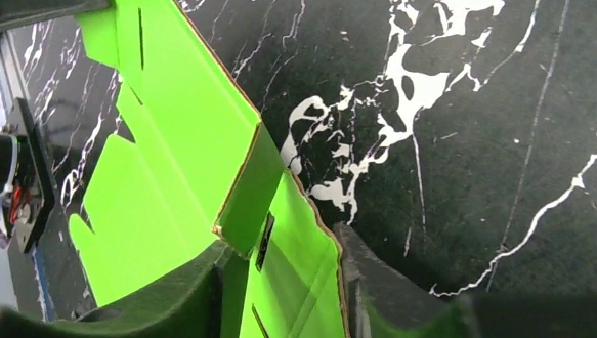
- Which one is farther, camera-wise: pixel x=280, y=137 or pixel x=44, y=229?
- pixel x=44, y=229
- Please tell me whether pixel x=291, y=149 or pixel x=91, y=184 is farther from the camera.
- pixel x=91, y=184
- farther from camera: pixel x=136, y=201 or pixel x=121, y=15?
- pixel x=136, y=201
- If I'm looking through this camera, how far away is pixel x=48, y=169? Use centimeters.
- approximately 42.3 cm
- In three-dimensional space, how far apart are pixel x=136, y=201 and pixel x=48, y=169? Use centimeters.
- approximately 20.6 cm
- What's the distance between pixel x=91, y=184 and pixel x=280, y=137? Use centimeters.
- approximately 19.2 cm
